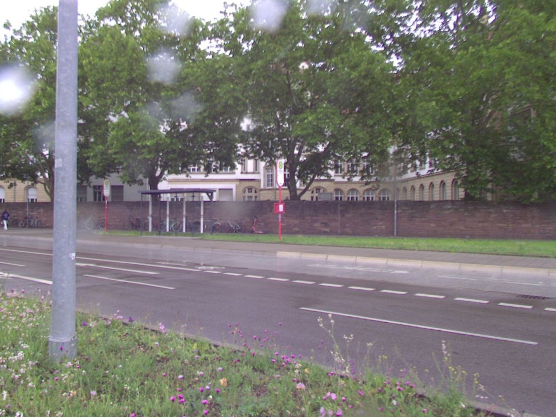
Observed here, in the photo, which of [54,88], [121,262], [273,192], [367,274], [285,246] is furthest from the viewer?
[273,192]

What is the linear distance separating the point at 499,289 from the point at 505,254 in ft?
18.0

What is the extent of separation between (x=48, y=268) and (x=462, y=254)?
1301 centimetres

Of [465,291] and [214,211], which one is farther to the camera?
[214,211]

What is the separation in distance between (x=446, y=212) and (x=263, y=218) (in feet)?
38.2

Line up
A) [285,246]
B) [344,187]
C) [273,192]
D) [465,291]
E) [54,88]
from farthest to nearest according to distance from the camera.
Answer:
1. [344,187]
2. [273,192]
3. [285,246]
4. [465,291]
5. [54,88]

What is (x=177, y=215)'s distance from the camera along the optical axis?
34.5m

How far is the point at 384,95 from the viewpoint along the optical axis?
26.0 m

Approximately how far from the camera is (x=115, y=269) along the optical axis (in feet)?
42.3

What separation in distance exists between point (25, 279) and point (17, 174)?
110 feet

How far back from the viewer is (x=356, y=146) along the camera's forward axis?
26.4 metres

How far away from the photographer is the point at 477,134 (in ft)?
108

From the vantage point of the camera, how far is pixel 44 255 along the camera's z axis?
59.1ft

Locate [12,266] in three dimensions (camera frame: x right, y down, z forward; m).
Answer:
(-7.67, 1.66, 12.78)

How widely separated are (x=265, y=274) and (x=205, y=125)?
1667 cm

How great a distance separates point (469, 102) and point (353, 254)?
1502cm

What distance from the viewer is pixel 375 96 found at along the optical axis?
86.1 feet

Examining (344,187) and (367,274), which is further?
(344,187)

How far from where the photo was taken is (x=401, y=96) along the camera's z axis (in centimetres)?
2874

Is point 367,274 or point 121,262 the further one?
point 121,262

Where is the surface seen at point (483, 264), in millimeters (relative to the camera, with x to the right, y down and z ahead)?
(5510, 1474, 14043)

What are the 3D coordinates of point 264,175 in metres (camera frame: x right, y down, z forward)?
(-1.91, -4.19, 63.04)

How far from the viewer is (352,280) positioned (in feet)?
39.4
